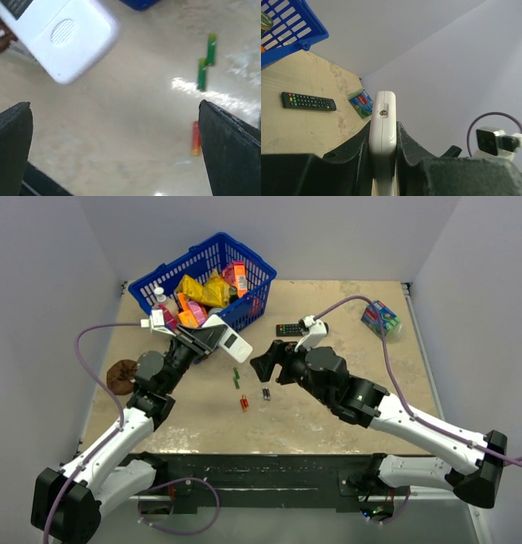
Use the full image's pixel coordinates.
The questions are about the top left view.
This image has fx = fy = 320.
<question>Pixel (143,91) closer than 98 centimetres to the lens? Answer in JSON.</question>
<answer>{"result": true}</answer>
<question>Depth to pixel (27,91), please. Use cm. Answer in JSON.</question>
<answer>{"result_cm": 60.7}</answer>
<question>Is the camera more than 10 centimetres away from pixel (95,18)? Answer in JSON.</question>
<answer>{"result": true}</answer>
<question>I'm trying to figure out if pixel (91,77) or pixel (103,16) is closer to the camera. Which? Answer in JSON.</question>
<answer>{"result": "pixel (103,16)"}</answer>
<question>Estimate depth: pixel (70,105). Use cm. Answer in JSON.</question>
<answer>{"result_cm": 54.3}</answer>
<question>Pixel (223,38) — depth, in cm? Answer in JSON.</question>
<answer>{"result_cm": 43.3}</answer>
